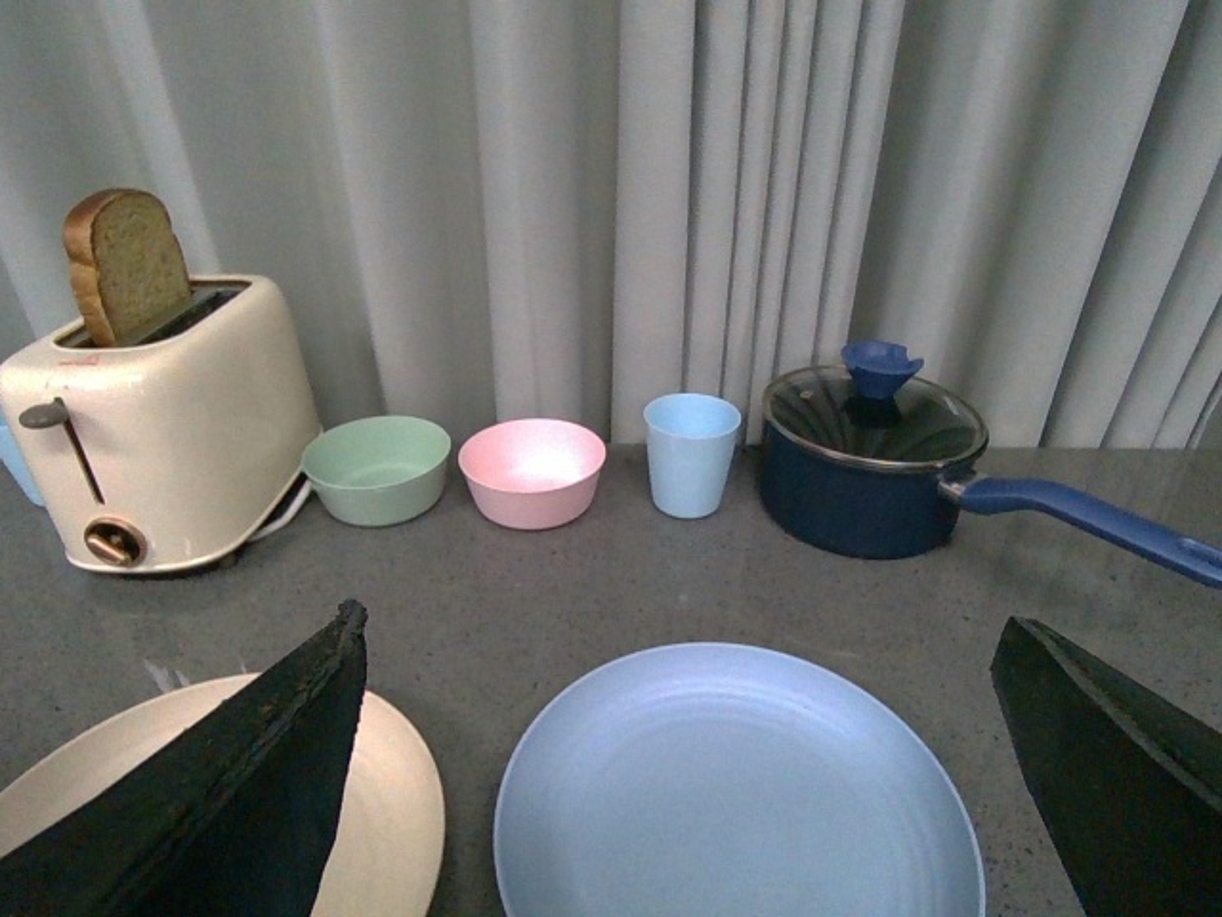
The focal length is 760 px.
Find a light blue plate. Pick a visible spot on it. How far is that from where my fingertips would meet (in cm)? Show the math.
Where the fingertips would meet: at (671, 638), depth ≈ 10.0 cm
Light blue plate: at (736, 791), depth ≈ 39.3 cm
Ahead = object depth − fingertip depth = 39.3 − 10.0 = 29.3 cm
Right of the fingertips ≈ 5.7 cm
Down from the fingertips ≈ 14.6 cm
Total distance = √(ahead² + right² + down²) = √(29.3² + 5.7² + 14.6²) = 33.2 cm
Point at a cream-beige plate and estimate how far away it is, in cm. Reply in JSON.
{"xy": [403, 805], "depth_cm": 36.6}
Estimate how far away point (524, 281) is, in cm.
61.6
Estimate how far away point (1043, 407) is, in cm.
70.4
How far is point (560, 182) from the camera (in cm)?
58.7
